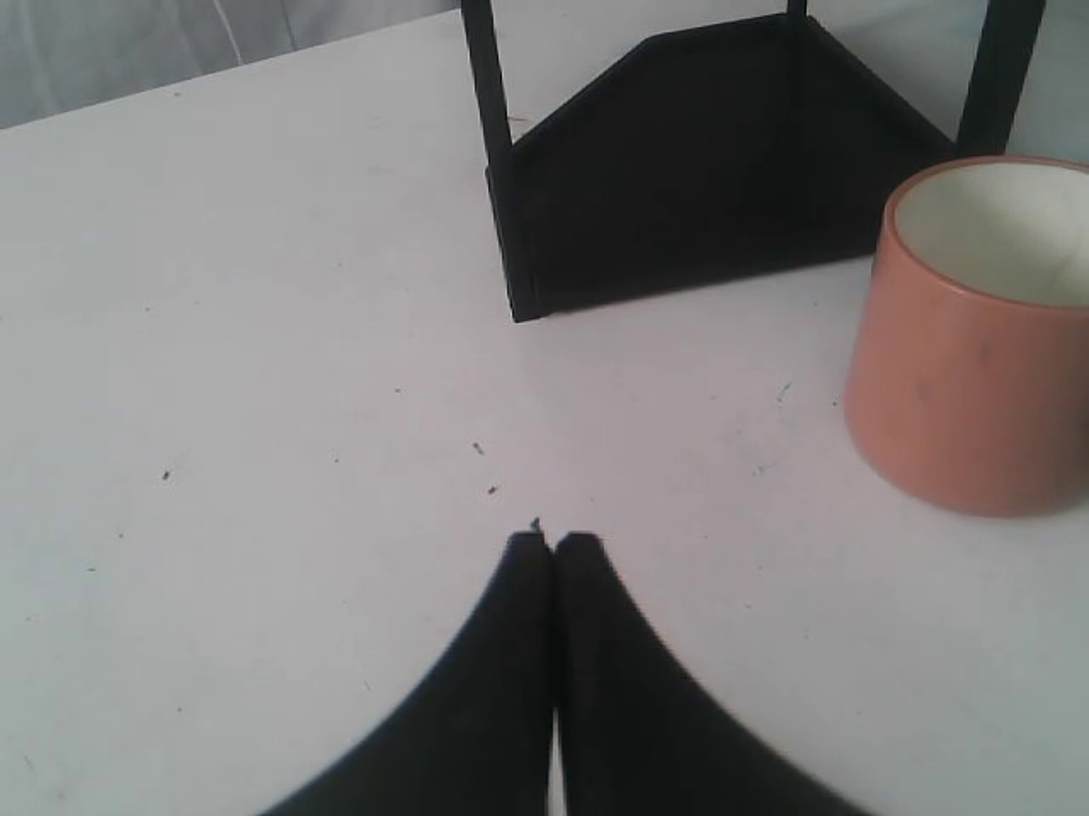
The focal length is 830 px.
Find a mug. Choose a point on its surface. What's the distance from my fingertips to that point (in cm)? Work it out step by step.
Where the fingertips would meet: at (553, 593), depth ≈ 12.0 cm
Mug: at (975, 340), depth ≈ 23.0 cm
Ahead = object depth − fingertip depth = 23.0 − 12.0 = 11.0 cm
Right of the fingertips ≈ 11.7 cm
Down from the fingertips ≈ -4.0 cm
Distance = √(ahead² + right² + down²) = √(11.0² + 11.7² + (-4.0)²) = 16.5 cm
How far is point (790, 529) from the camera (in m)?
0.282
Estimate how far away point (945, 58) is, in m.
0.543
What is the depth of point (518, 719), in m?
0.072
